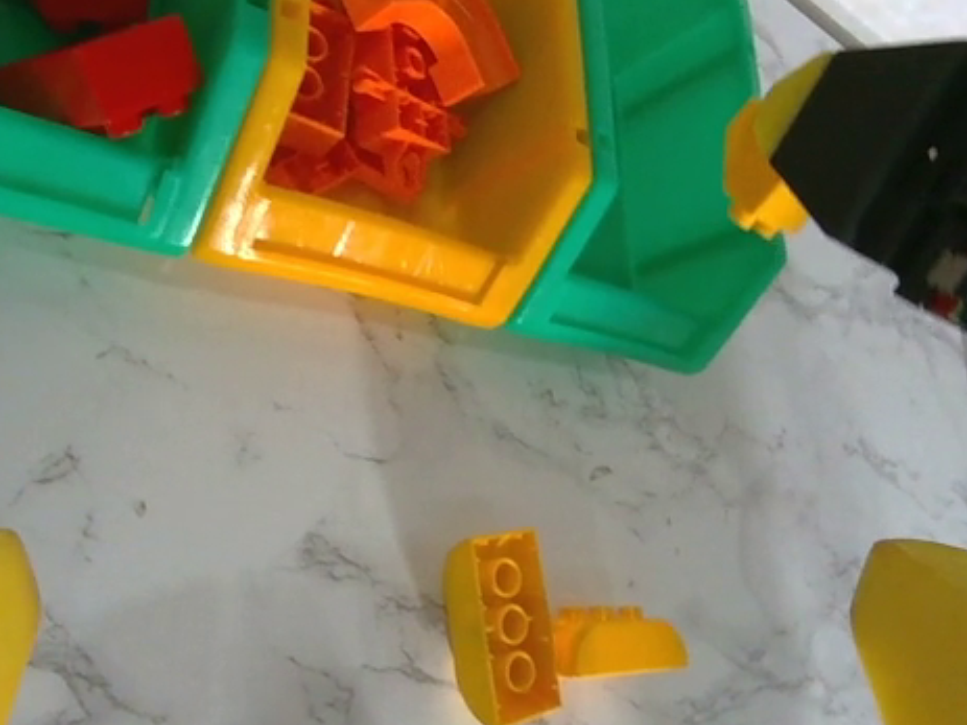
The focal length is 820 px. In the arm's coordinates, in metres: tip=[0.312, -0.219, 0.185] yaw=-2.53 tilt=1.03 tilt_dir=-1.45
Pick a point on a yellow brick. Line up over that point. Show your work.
Yellow brick: at (506, 629)
Where the gripper would land: (59, 594)
Error right in the image ≈ 0.149 m
Error up in the image ≈ -0.008 m
Image right, in the arm's axes = (cos(yaw), sin(yaw)) = (cos(-2.53), sin(-2.53)) = (-0.819, -0.574)
Image up, in the arm's axes = (-sin(yaw), cos(yaw)) = (0.574, -0.819)
Move = error right * image right + error up * image up = 0.149 * (-0.819, -0.574) + (-0.008) * (0.574, -0.819) = (-0.127, -0.079) m
New position = tip + move = (0.312, -0.219) + (-0.127, -0.079) = (0.185, -0.298) m
Distance to move = sqrt((-0.127)^2 + (-0.079)^2) = 0.150 m
Lined up before the move (within 0.02 m)? 0.150 >= 0.02, so no
